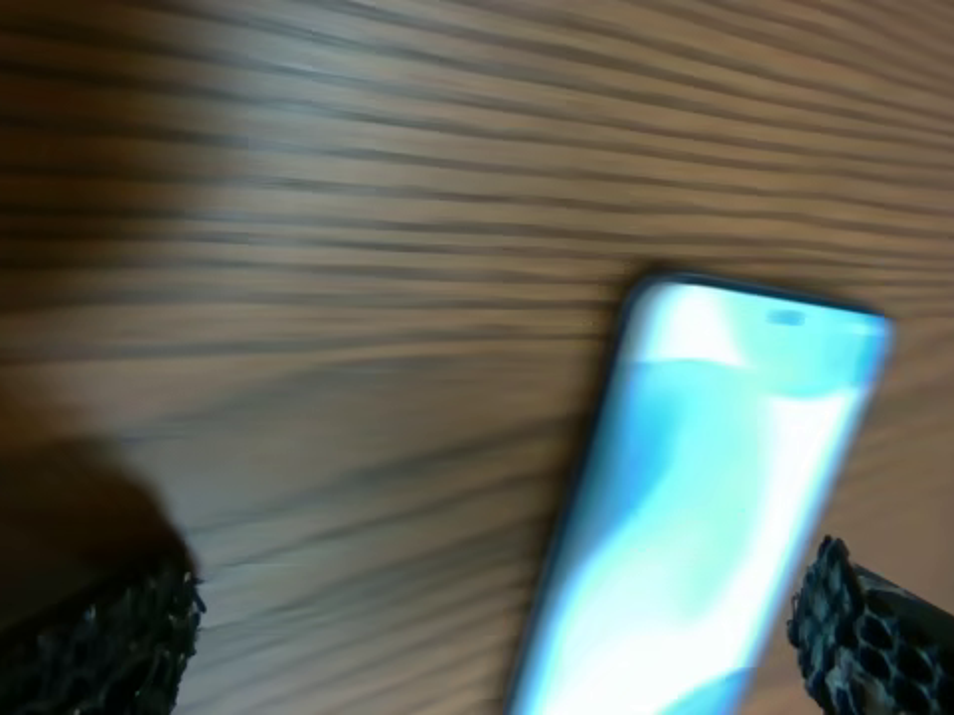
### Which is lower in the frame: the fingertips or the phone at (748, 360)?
In the frame, the fingertips appear lower than the phone at (748, 360).

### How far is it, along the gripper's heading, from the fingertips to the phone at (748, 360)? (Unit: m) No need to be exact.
The along-axis distance from the fingertips to the phone at (748, 360) works out to 0.04 metres.

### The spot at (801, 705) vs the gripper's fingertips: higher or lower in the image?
The spot at (801, 705) is lower in the image.

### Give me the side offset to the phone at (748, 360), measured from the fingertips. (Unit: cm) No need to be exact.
For the fingers to line up with the phone at (748, 360), the hand should shift 5 centimetres to the right.

